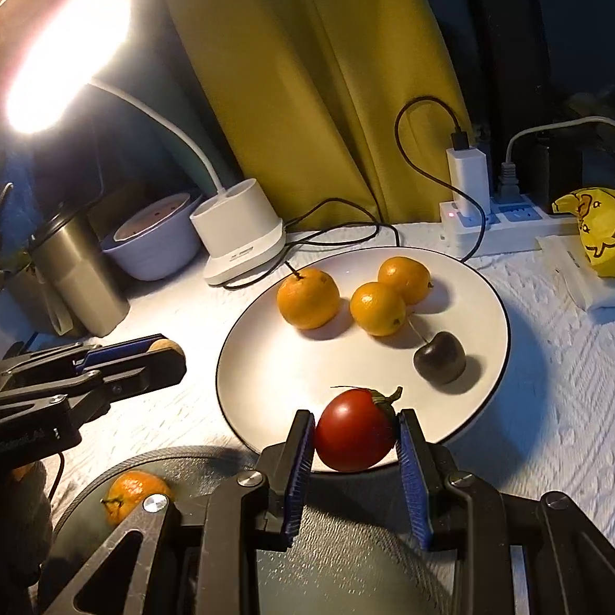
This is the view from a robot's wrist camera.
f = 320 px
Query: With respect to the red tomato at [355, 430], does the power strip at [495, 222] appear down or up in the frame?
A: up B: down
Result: A
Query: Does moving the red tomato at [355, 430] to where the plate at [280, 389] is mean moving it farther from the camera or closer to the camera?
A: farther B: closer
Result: A
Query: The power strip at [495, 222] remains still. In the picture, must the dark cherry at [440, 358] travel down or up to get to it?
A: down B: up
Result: B
